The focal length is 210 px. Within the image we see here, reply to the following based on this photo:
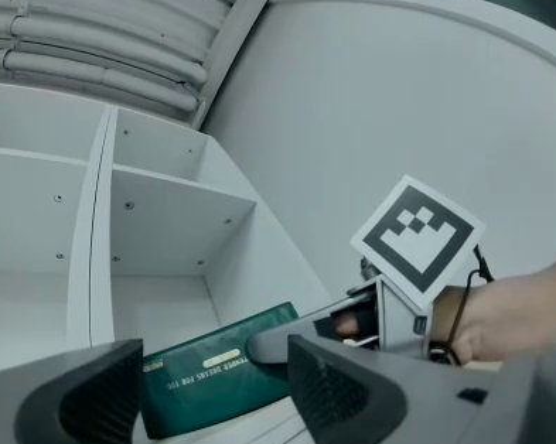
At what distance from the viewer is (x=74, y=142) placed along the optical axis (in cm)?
35.8

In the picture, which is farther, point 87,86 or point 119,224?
point 87,86

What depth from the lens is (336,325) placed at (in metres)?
0.14

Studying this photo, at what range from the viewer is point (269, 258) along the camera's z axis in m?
0.38

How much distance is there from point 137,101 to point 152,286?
105.5 cm

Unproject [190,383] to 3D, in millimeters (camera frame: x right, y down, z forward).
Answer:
(-65, 136, 138)

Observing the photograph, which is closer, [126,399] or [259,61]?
[126,399]

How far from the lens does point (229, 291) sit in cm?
42.7

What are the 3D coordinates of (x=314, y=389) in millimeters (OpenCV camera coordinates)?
(17, 61, 68)

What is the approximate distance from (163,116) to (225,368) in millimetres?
1272

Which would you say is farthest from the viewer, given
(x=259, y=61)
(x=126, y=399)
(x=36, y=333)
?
(x=259, y=61)

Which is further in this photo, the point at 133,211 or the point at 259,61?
the point at 259,61

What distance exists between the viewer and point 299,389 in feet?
0.26

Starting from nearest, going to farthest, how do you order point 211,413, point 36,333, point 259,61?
point 211,413
point 36,333
point 259,61

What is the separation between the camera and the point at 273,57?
100.8 centimetres

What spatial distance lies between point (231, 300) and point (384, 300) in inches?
13.71

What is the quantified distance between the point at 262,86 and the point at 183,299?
1.09 m

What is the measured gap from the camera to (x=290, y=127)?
2.918 ft

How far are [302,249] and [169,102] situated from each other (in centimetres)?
99.7

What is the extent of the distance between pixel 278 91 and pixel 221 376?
111.2cm

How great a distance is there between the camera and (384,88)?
2.126 ft

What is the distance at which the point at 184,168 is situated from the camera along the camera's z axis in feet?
1.98

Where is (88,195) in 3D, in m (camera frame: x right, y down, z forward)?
(-0.191, -0.032, 0.163)
